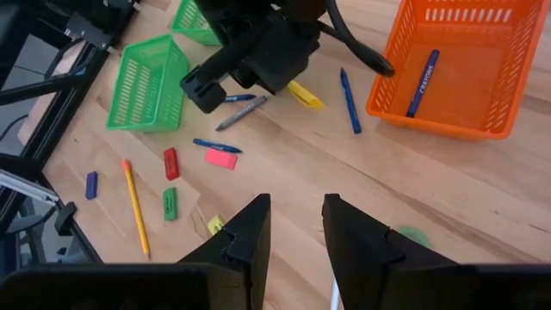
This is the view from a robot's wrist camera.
Question: am i left of the orange bin seen at (448, 77)
Answer: Yes.

Question: Calculate the end-effector-frame translation, excluding approach, that aligns the gripper with the blue crayon seen at (424, 83).
Answer: 15.0 centimetres to the right and 2.6 centimetres up.

Question: If the gripper moves 40 centimetres in the direction it points, is it still short of the orange bin seen at (448, 77), or not?
Answer: No.

Question: Distance the end effector must still advance to come level with the blue crayon seen at (424, 83)?
Answer: 21.1 centimetres.

